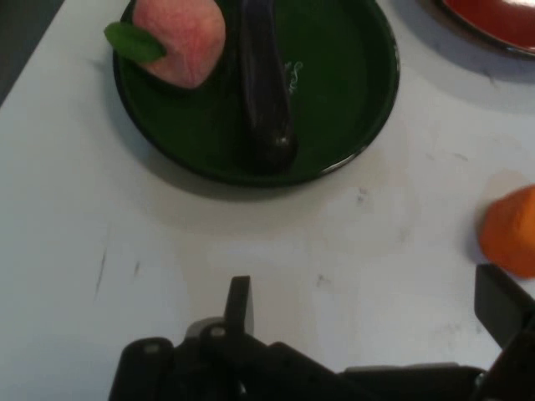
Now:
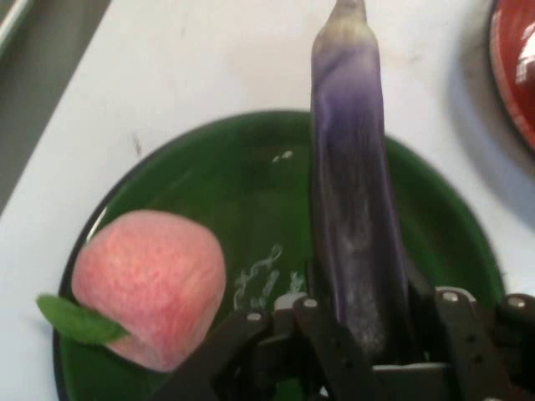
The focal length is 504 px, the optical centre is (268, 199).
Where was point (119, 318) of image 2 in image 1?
[163, 34]
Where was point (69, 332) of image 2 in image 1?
[125, 52]
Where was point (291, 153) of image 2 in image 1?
out of view
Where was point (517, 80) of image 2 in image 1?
out of view
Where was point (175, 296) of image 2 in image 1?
[198, 24]
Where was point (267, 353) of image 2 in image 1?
out of view
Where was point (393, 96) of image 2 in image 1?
out of view
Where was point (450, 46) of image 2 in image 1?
out of view
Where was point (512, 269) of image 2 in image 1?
[407, 64]
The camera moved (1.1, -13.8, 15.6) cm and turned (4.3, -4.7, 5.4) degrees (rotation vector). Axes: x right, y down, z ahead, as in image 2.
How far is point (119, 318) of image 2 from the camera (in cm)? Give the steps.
Same point in image 1: (163, 34)
Lens distortion: small
Corrected for the turn = (163, 34) rotated by (-4.3, 4.7, -5.4) degrees = (194, 85)
Parallax in y = 85 − 318 = -233 px
Pixels from centre = 85 − 199 = -114 px
Depth = (focal length × move down − pixels from centre × move ahead) ÷ parallax = (504 × (-13.8) − (-114) × 15.6) ÷ (-233) = (-6955.2 − (-1778.4)) ÷ (-233) = -5176.8 ÷ (-233) = 22.2 cm
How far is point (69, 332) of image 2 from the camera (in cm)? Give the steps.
Same point in image 1: (125, 52)
Lens distortion: small
Corrected for the turn = (125, 52) rotated by (-4.3, 4.7, -5.4) degrees = (160, 106)
Parallax in y = 106 − 332 = -226 px
Pixels from centre = 106 − 199 = -93 px
Depth = (focal length × move down − pixels from centre × move ahead) ÷ parallax = (504 × (-13.8) − (-93) × 15.6) ÷ (-226) = (-6955.2 − (-1450.8)) ÷ (-226) = -5504.4 ÷ (-226) = 24.4 cm
